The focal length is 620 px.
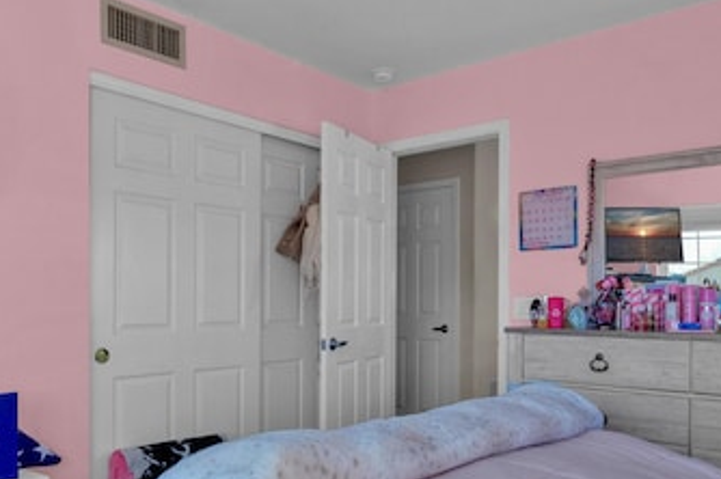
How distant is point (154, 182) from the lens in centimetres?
304

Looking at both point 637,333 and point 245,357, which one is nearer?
point 637,333

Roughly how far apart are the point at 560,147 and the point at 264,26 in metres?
1.63

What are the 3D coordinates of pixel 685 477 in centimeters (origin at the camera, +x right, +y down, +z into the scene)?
(78, 57, 144)

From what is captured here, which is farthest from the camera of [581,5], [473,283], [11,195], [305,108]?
[473,283]

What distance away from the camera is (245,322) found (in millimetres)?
3339

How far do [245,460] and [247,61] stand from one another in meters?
2.70

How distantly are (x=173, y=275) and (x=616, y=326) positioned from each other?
2.14m

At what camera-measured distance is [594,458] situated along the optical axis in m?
1.51

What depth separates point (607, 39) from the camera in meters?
3.25

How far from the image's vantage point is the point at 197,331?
123 inches

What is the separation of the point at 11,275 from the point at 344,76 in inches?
88.3

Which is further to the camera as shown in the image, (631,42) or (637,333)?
(631,42)

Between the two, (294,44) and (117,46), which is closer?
(117,46)

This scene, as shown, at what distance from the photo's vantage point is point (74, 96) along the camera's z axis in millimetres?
2719

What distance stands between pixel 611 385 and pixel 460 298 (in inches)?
83.7

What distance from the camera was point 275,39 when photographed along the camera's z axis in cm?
342

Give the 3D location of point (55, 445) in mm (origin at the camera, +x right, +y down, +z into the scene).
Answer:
(-1272, 862, 2494)

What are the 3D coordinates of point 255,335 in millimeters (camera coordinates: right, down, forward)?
(-577, 538, 3380)

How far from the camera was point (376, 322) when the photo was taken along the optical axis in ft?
12.3

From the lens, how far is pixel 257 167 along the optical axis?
3.49m

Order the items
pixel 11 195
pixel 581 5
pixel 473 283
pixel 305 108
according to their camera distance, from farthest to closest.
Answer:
pixel 473 283, pixel 305 108, pixel 581 5, pixel 11 195

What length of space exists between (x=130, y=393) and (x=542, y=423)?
1.96 metres
